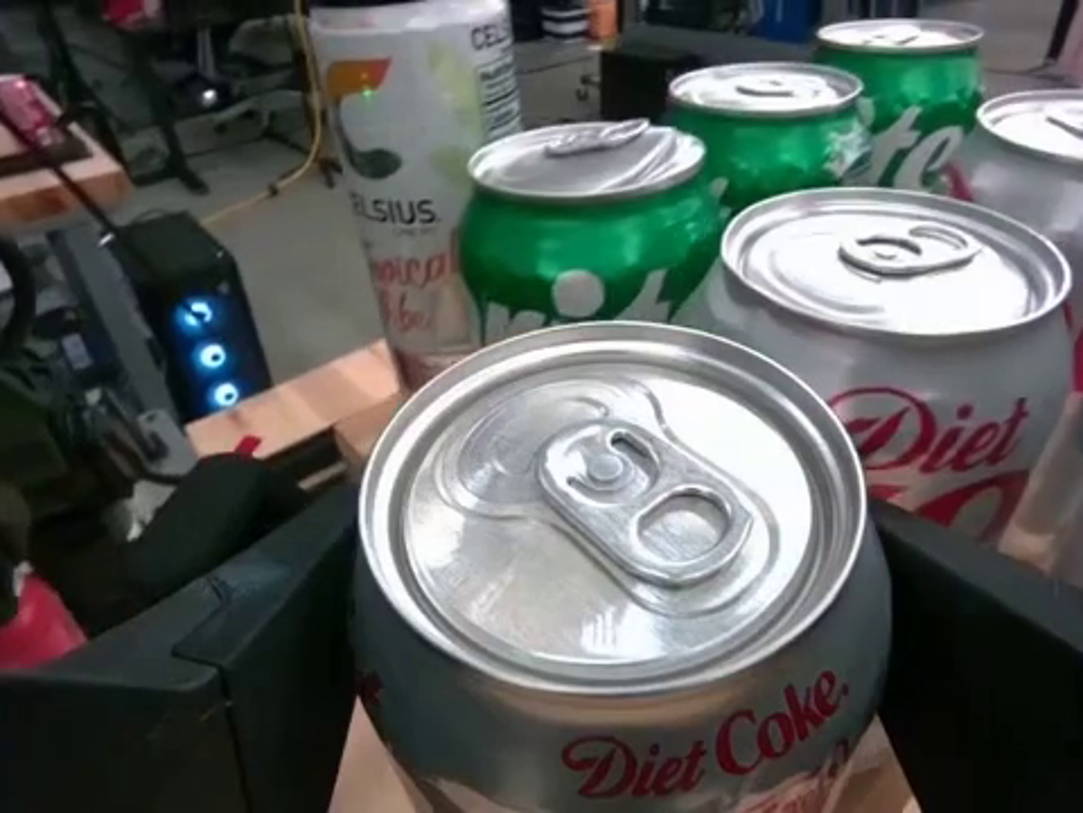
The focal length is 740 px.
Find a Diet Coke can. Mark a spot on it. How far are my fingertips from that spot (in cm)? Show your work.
Where the fingertips would meet: pixel (625, 525), depth ≈ 10.9 cm
Diet Coke can: pixel (892, 290), depth ≈ 12.0 cm
Forward = object depth − fingertip depth = 12.0 − 10.9 = 1.1 cm
Right of the fingertips ≈ 4.5 cm
Down from the fingertips ≈ -3.7 cm
Total distance = √(forward² + right² + down²) = √(1.1² + 4.5² + (-3.7)²) = 5.9 cm
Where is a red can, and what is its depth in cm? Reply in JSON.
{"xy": [10, 89], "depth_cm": 129.1}
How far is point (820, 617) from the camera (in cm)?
7.1
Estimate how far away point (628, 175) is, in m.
0.156
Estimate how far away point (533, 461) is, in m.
0.085
